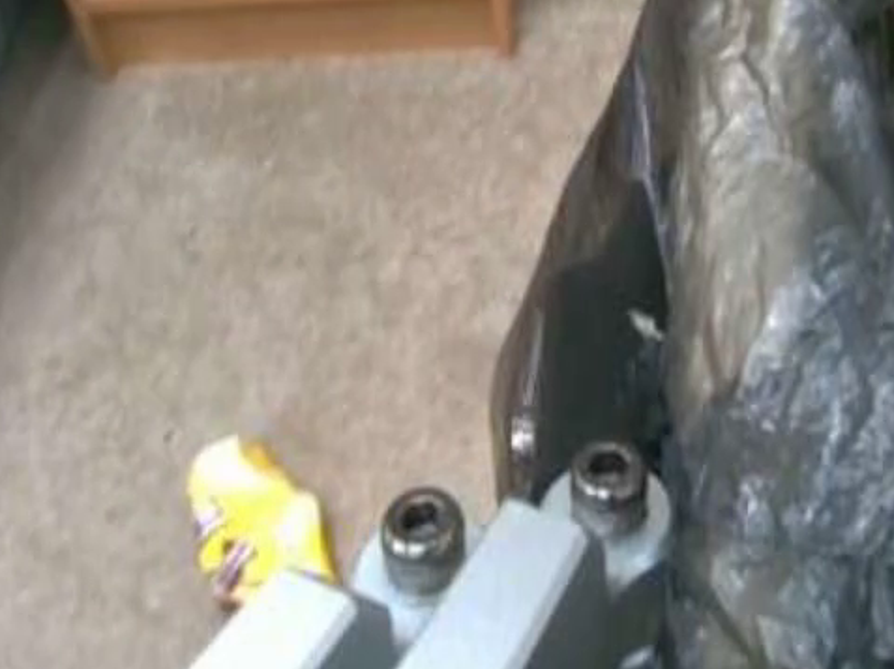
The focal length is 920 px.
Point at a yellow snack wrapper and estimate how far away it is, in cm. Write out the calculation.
Location: (259, 523)
Endpoints: (197, 530), (315, 499)
Apparent size = √((315 − 197)² + (530 − 499)²) = 122 px
True size ≈ 7.4 cm
Distance = focal length × true size ÷ apparent size = 920 × 7.4 ÷ 122 = 55.8 cm
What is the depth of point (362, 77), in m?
0.84
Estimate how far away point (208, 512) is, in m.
0.58
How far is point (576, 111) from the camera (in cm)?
79.9
